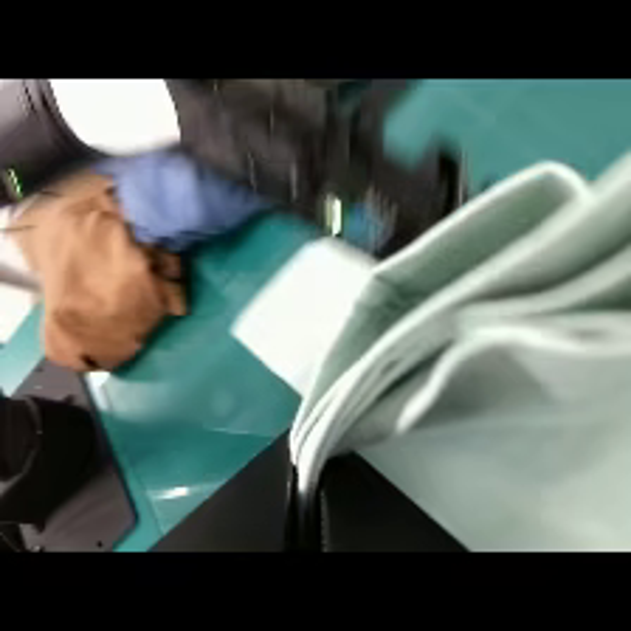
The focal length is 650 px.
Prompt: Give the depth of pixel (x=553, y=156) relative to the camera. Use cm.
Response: 43.6 cm

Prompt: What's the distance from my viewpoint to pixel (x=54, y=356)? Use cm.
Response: 68.6 cm

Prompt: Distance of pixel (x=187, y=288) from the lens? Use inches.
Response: 25.5 in

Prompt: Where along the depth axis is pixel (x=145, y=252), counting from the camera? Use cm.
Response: 62.6 cm

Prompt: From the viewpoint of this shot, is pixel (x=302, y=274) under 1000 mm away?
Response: Yes

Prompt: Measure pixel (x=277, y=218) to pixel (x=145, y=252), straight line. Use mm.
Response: 136 mm

